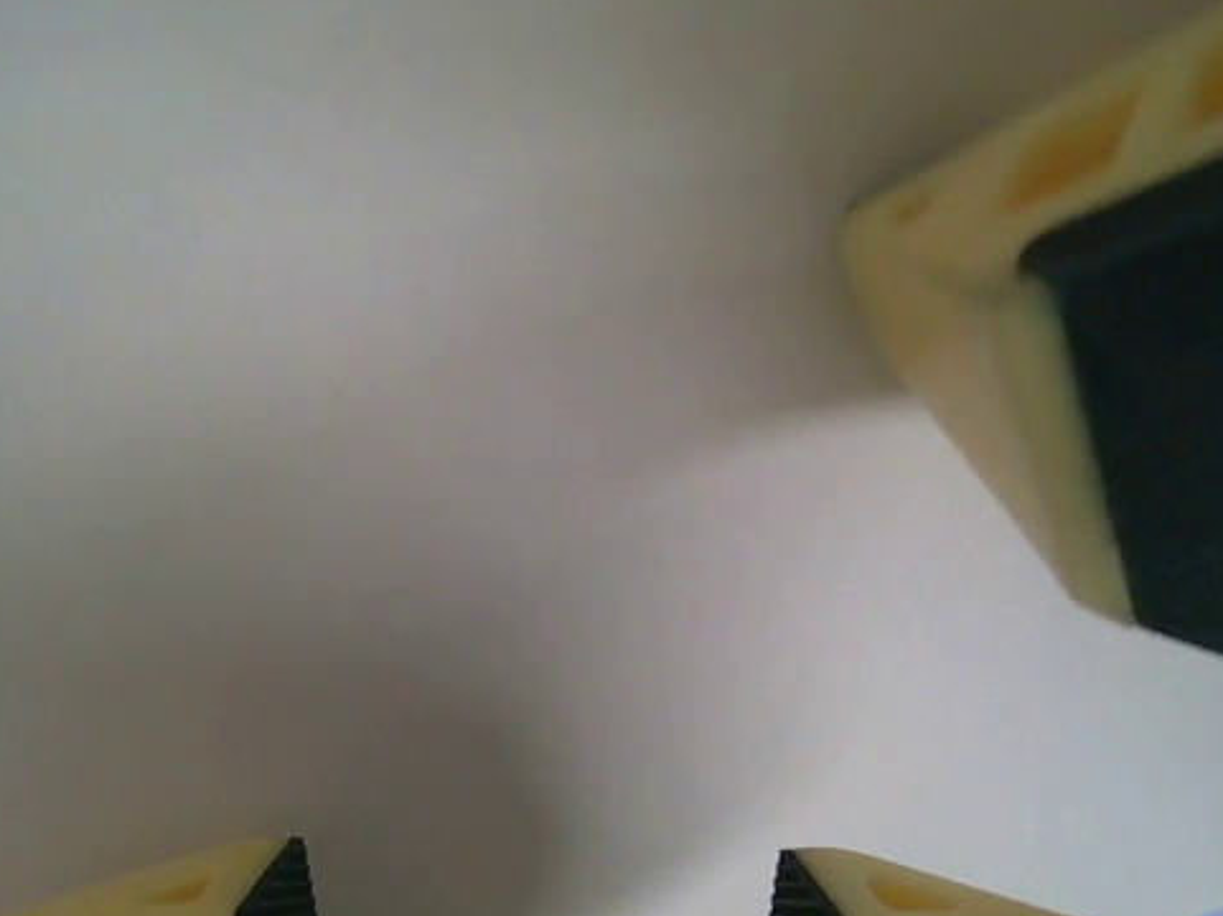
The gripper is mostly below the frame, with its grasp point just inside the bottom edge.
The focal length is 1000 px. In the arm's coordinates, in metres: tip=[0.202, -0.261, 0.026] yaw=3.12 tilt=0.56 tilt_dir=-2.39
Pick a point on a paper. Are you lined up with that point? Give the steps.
Paper: at (756, 675)
Where the gripper would land: (481, 833)
Error right in the picture ~ 0.035 m
Error up in the picture ~ 0.015 m
Picture right, in the arm's axes = (cos(yaw), sin(yaw)) = (cos(3.12), sin(3.12)) = (-1.000, 0.022)
Picture up, in the arm's axes = (-sin(yaw), cos(yaw)) = (-0.022, -1.000)
Move = error right * picture right + error up * picture up = 0.035 * (-1.000, 0.022) + 0.015 * (-0.022, -1.000) = (-0.035, -0.014) m
Target = tip + move = (0.202, -0.261) + (-0.035, -0.014) = (0.167, -0.275) m
Length of the move = sqrt((-0.035)**2 + (-0.014)**2) = 0.038 m
Lined up (within 0.02 m)? 0.038 >= 0.02, so no
